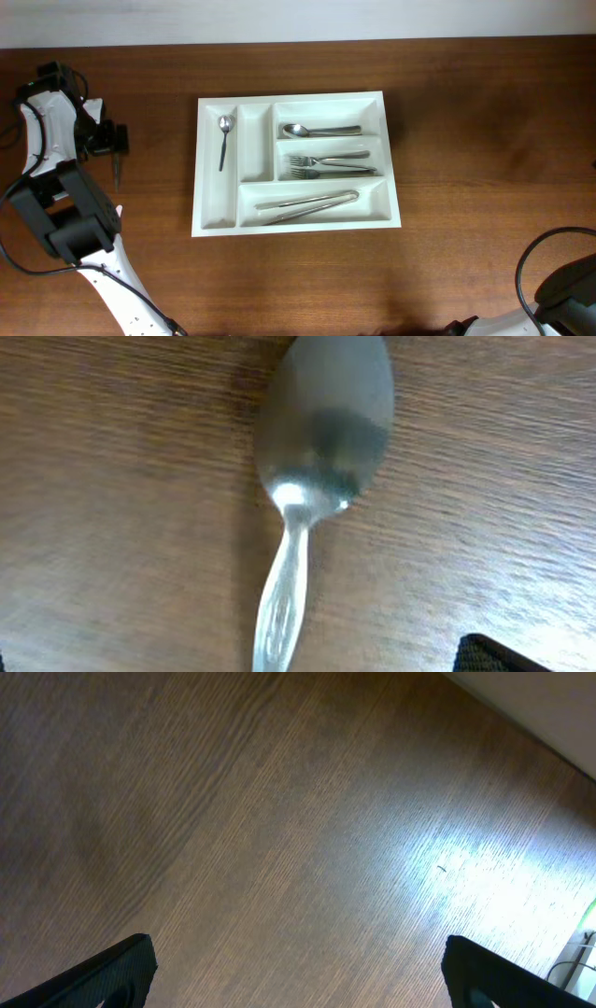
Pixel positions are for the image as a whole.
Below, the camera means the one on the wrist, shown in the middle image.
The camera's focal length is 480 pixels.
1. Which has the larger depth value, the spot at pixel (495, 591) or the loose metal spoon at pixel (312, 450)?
the spot at pixel (495, 591)
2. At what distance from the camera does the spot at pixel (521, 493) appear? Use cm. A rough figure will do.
roughly 12 cm
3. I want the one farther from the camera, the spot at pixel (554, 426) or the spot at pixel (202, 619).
the spot at pixel (202, 619)
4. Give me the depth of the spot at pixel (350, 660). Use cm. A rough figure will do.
roughly 15 cm
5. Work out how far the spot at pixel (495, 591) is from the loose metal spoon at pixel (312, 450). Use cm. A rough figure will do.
roughly 7 cm
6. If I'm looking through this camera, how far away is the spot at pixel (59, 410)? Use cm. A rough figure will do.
roughly 11 cm
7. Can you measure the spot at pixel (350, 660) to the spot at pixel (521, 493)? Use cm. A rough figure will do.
roughly 7 cm
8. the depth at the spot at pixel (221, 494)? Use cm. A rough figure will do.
roughly 12 cm
